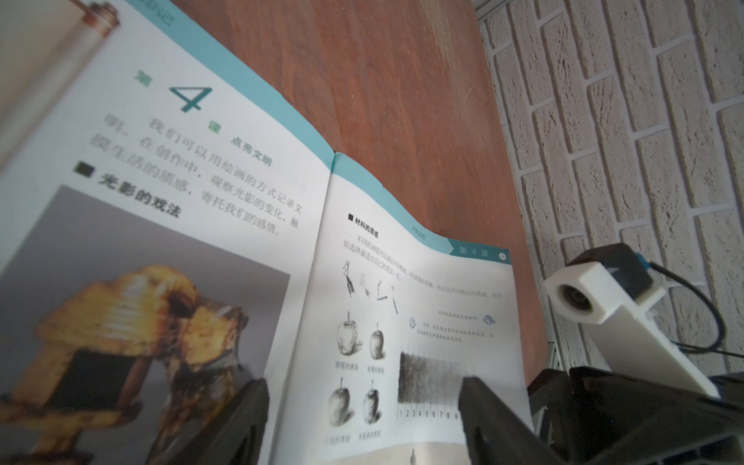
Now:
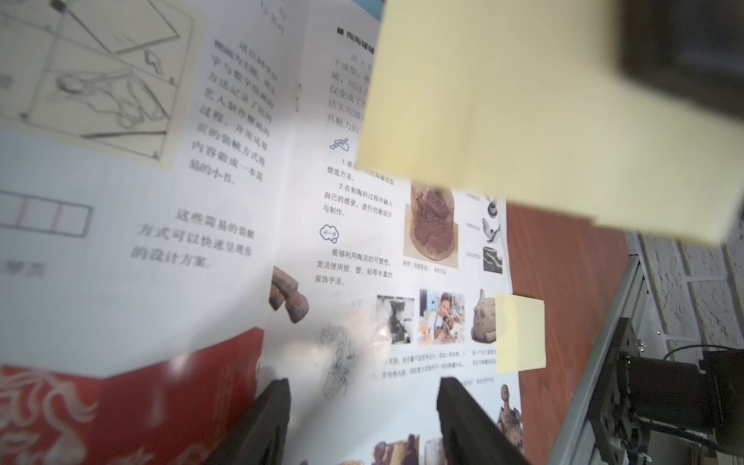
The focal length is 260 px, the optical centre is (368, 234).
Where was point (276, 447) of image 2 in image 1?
on the gripper
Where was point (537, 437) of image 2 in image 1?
out of view
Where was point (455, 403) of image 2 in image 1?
on the gripper
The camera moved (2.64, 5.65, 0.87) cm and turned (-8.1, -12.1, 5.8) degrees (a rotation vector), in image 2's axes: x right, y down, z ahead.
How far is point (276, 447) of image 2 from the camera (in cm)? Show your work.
In image 1: it moves with the camera, so can't triangulate
Depth by eye ≈ 7.0 cm
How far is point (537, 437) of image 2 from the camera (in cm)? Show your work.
In image 1: out of view, so can't triangulate
Depth by eye ≈ 19.9 cm
